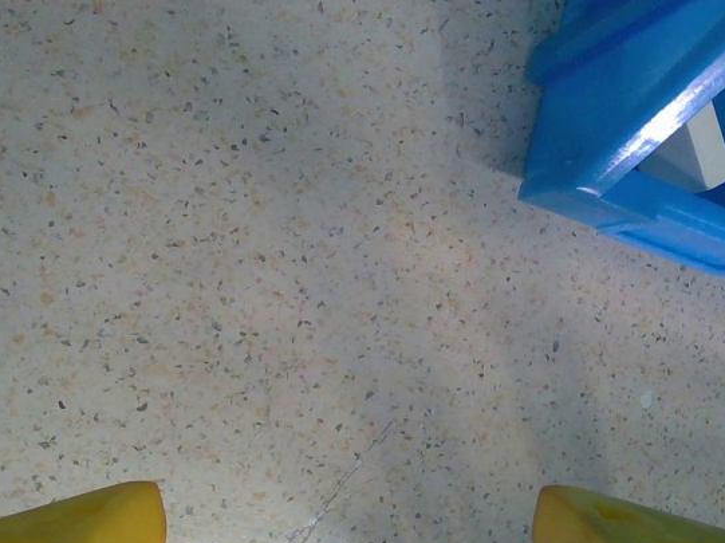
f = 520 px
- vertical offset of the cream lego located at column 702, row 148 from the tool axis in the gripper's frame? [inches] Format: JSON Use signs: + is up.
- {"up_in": 1.5}
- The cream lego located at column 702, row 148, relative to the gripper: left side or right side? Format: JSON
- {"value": "right"}
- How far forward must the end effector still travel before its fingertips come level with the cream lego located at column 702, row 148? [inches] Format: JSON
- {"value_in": 6.5}
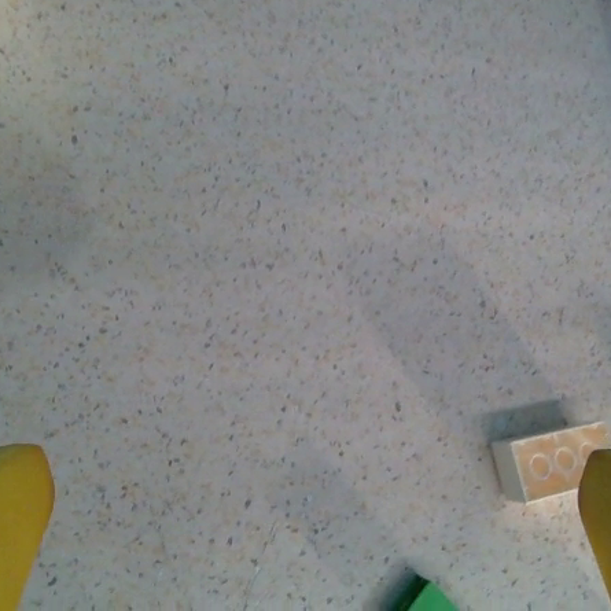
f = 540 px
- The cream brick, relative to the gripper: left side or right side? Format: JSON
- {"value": "right"}
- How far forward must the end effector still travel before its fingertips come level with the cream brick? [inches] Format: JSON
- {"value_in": 5.7}
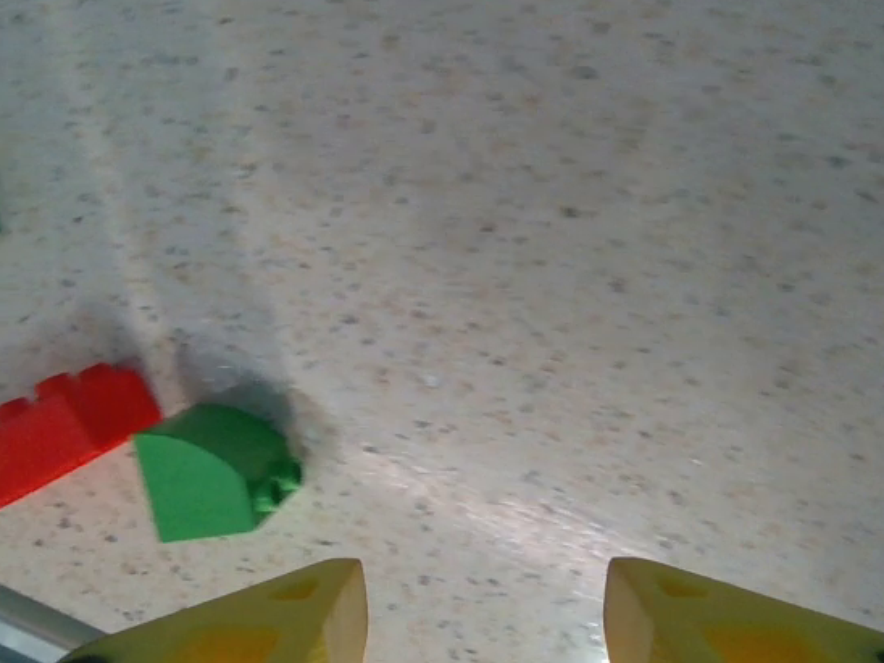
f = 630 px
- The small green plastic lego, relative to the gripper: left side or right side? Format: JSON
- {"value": "left"}
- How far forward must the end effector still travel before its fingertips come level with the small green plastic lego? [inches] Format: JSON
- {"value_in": 2.6}
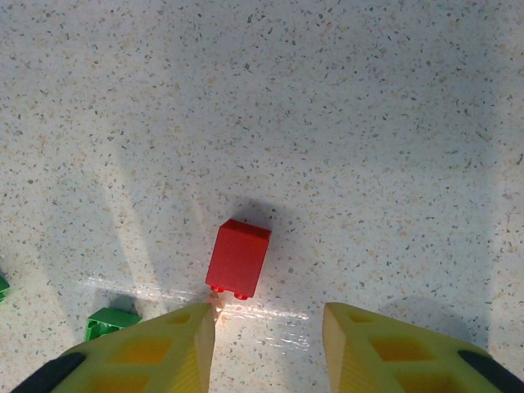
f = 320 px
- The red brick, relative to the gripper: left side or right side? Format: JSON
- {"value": "left"}
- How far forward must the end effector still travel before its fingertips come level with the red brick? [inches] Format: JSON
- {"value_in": 3.6}
